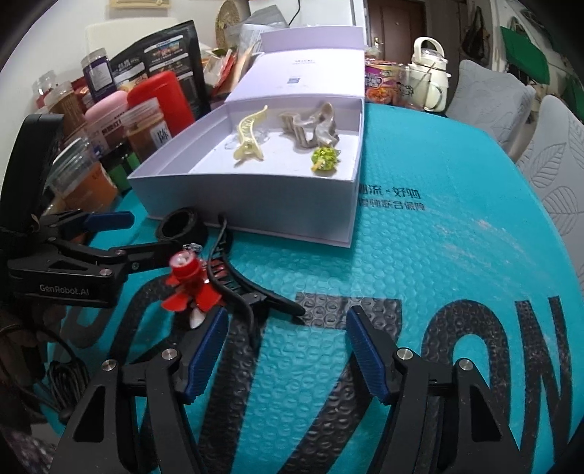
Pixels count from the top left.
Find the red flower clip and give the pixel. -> <190, 284>
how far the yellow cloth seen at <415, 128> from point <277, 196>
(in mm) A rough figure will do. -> not in frame
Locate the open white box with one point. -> <255, 204>
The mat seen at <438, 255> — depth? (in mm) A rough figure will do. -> 147 mm
